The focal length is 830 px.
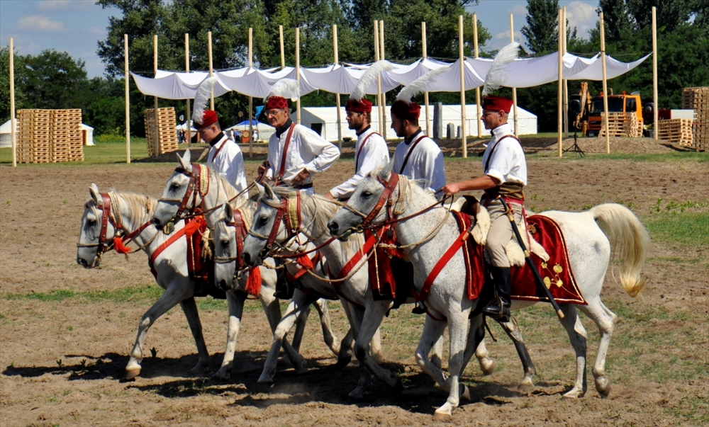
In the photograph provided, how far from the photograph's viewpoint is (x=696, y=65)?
199ft

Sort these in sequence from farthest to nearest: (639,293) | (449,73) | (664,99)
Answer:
(664,99)
(449,73)
(639,293)

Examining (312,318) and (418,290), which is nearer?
(418,290)

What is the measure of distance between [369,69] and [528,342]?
11.3ft

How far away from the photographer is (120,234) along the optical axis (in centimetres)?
842

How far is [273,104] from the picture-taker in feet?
27.1

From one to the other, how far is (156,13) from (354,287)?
205ft

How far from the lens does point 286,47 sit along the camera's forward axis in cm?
6575

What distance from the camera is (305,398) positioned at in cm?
750

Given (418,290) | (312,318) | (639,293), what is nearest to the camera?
(418,290)

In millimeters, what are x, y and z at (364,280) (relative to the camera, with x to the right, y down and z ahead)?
(84, 582, 7211)

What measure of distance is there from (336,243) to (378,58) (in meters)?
25.0

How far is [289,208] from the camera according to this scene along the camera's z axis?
6.99m

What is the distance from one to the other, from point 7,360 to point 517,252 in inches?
226

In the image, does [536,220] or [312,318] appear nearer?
[536,220]

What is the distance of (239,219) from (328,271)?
102 cm

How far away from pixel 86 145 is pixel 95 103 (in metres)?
18.8

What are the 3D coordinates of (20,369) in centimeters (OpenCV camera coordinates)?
(-353, 166, 873)

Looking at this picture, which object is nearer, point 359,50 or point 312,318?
point 312,318

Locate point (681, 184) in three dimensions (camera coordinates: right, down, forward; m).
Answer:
(8.17, -0.73, 20.62)

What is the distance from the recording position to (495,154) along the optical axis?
6.86 m

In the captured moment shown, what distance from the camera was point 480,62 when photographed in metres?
29.9

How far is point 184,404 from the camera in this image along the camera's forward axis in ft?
24.1
